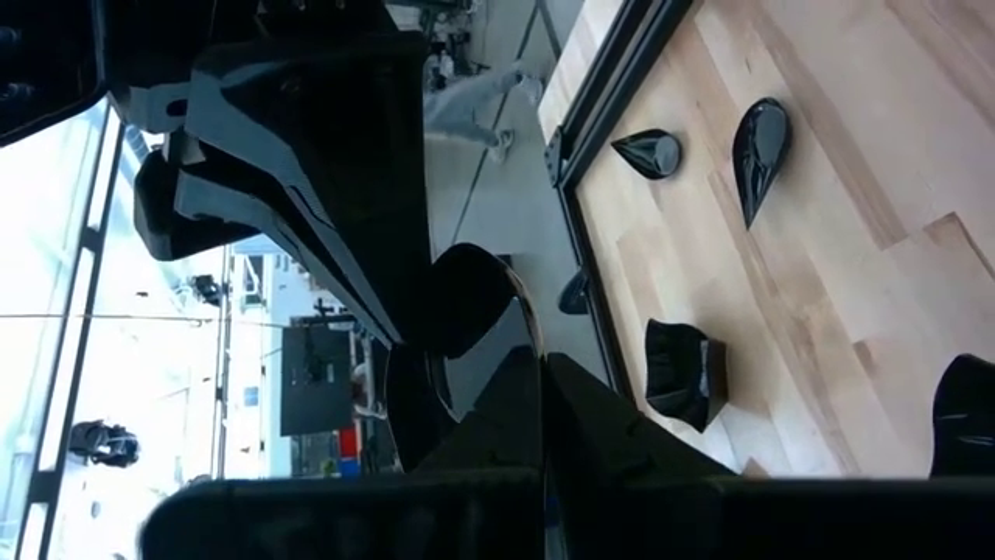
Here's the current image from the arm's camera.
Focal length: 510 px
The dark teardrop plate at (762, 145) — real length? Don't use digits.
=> Seventy-one millimetres.
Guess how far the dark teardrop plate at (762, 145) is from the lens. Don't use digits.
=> Three hundred seventy-one millimetres.
